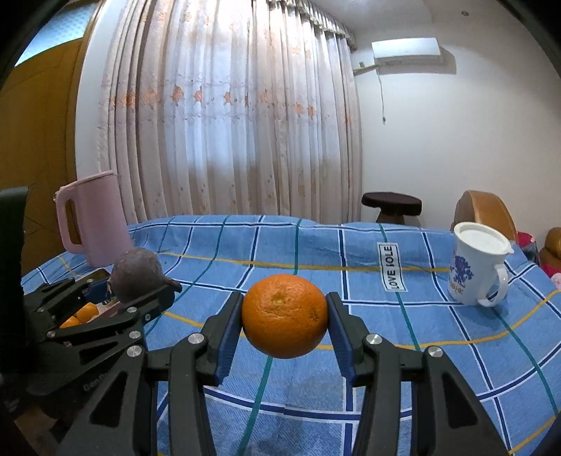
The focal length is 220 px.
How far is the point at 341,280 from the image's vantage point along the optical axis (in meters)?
0.309

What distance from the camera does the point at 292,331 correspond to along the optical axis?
0.092m

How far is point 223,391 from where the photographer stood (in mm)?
150

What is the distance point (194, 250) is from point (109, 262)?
0.235m

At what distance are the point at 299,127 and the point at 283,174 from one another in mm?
428

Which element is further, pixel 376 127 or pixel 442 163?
pixel 376 127

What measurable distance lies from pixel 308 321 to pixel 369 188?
8.350ft

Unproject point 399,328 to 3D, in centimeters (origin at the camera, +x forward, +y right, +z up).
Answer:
(20.5, 13.4, -9.9)

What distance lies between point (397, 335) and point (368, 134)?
8.235 ft

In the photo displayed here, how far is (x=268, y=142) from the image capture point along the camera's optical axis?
135.1cm

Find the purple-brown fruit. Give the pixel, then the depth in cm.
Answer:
[137,272], 12.9 cm

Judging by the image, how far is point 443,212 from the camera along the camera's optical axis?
1.850 m

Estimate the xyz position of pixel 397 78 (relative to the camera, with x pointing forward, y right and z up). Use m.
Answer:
(1.628, 1.291, 1.834)

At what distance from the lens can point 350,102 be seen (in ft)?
6.308

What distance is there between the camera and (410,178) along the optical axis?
200.9 cm

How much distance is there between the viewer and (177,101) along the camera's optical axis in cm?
87.4

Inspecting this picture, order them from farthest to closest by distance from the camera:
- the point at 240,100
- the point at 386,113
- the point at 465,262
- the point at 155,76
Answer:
the point at 386,113
the point at 240,100
the point at 155,76
the point at 465,262

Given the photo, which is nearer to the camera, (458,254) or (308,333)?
(308,333)

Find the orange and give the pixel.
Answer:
(285,316)
